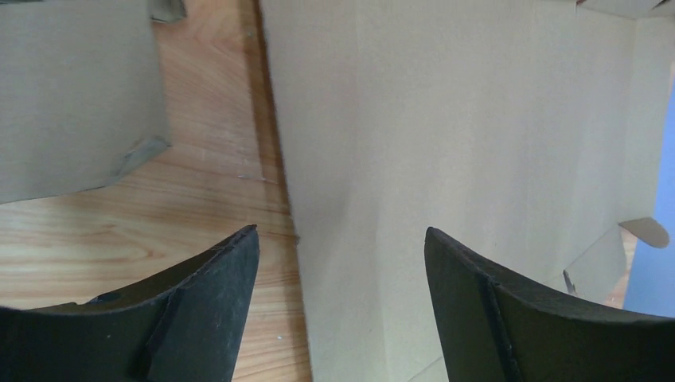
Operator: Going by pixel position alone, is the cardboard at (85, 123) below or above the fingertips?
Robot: Above
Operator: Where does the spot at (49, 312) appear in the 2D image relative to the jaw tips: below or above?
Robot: Below
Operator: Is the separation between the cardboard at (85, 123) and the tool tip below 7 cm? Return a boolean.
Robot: False
